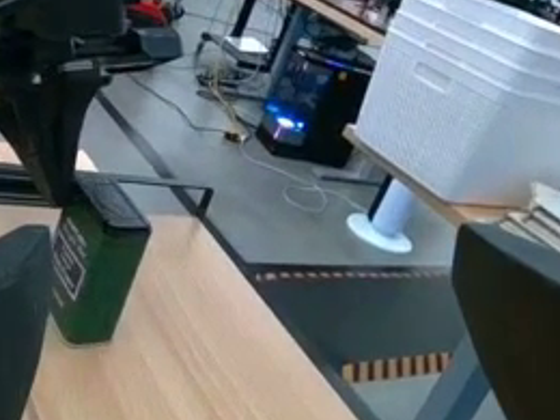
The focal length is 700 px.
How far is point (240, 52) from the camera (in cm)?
442.5
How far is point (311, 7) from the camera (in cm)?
346.6
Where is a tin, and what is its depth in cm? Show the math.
Location: (95, 268)
Opposite edges: (63, 337), (119, 186)
Apparent size = √((119 - 63)² + (337 - 186)²) = 161 px
Actual size ≈ 9.3 cm
Depth = focal length · actual size / apparent size = 700 · 9.3 / 161 = 40.4 cm
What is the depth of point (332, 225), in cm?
294.9
